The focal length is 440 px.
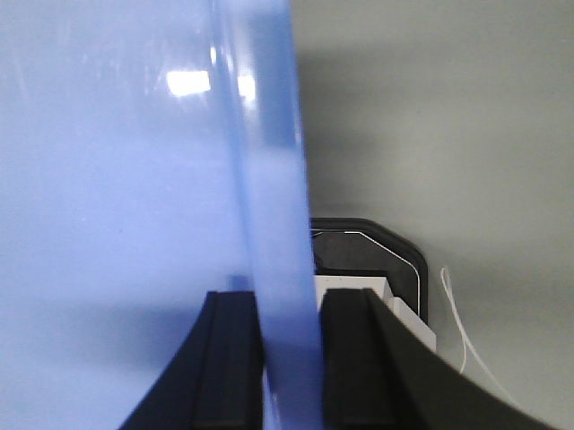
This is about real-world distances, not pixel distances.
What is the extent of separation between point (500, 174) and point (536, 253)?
0.190 m

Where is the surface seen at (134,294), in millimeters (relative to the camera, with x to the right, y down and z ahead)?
(-47, 29, 136)

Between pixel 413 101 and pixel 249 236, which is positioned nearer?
pixel 249 236

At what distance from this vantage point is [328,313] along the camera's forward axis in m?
0.100

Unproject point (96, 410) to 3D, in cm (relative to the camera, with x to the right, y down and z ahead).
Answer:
(-6.9, 7.7, 15.9)

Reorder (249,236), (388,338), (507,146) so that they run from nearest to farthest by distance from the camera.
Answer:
(388,338)
(249,236)
(507,146)

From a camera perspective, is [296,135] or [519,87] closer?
[296,135]

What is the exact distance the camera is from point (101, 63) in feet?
0.384

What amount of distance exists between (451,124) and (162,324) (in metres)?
0.872

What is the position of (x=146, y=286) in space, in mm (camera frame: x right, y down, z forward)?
(-43, 27, 134)

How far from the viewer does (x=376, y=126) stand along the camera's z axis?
0.967 metres

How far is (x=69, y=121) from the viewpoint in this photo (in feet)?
0.399

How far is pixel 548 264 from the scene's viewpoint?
0.937m

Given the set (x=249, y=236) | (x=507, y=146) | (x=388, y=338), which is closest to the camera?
(x=388, y=338)

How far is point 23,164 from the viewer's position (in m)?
0.131

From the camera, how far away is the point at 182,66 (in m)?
0.115

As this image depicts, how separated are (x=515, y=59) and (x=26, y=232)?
101.4cm

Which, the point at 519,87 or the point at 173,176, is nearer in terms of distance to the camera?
the point at 173,176

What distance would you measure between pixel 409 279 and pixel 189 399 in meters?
1.321

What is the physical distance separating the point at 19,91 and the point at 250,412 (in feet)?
0.365

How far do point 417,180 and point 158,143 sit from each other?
87.6cm

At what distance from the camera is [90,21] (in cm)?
11.8

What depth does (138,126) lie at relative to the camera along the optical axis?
0.119 meters
